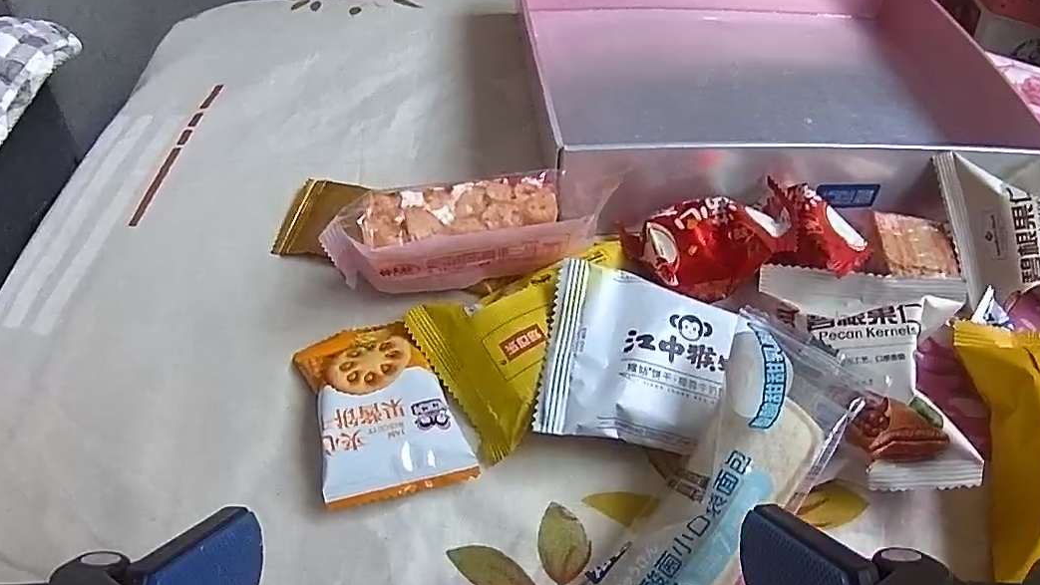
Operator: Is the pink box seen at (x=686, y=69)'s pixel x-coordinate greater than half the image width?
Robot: yes
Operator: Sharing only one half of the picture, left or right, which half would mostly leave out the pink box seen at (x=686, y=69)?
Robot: left
